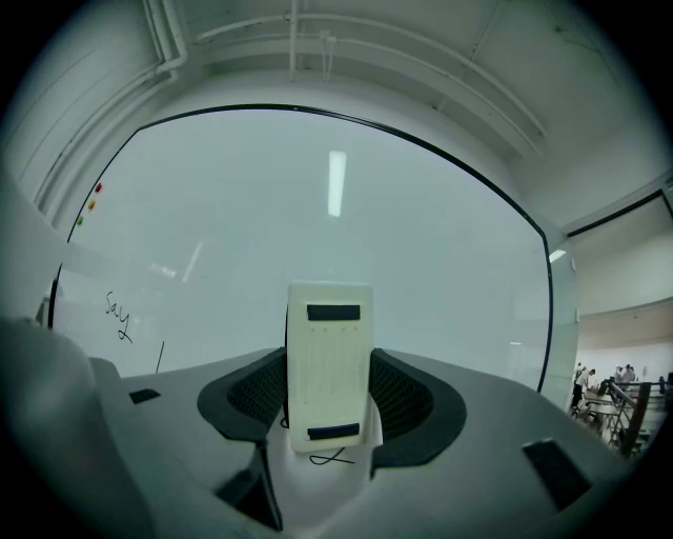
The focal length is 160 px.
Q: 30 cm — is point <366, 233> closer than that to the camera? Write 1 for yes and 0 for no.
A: 1
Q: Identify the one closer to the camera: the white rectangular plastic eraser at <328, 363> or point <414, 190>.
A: white rectangular plastic eraser at <328, 363>
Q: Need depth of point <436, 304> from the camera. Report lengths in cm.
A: 13.2
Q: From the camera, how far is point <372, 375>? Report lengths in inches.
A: 3.3
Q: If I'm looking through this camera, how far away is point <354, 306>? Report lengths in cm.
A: 9.4
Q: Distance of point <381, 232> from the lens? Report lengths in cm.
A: 14.4
